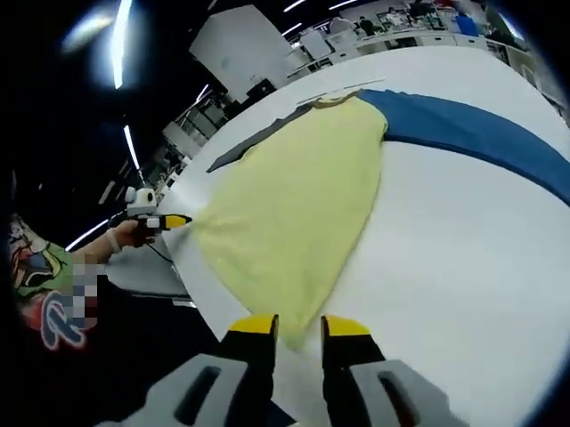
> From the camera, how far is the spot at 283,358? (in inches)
5 in
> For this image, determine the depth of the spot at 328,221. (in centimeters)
17 cm
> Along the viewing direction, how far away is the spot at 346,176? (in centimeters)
18 cm
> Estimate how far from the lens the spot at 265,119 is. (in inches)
23 in
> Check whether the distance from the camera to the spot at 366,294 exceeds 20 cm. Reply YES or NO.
NO
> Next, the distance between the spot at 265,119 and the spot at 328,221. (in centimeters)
59 cm
